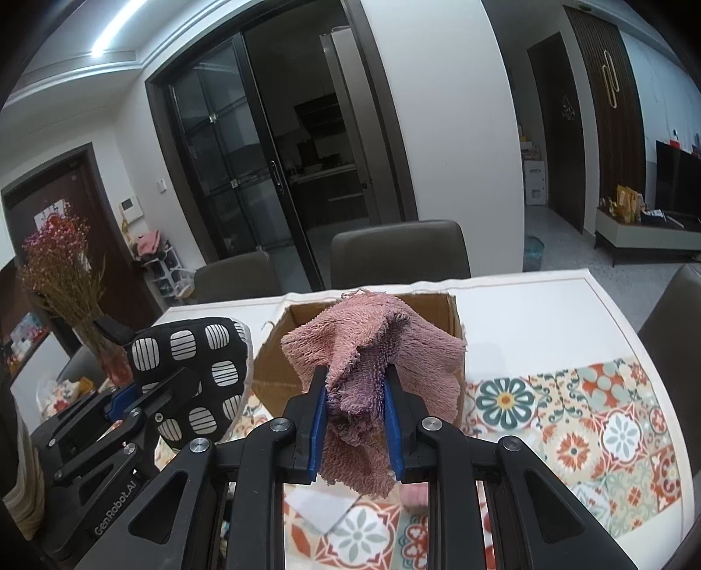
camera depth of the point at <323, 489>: 287 millimetres
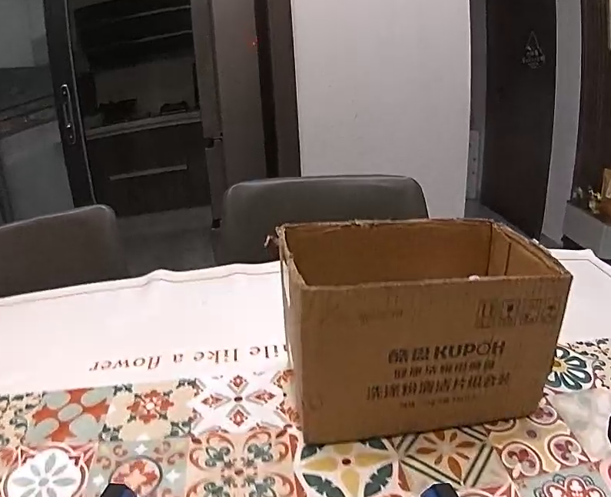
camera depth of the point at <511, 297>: 344 millimetres
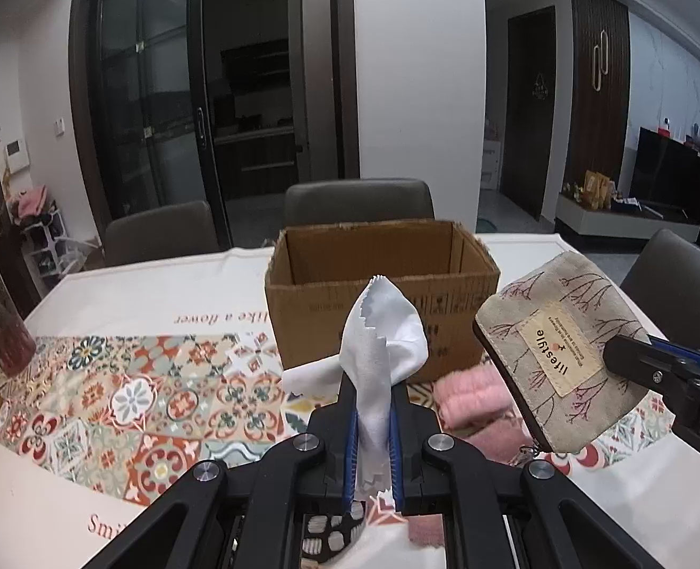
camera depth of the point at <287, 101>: 3158 millimetres
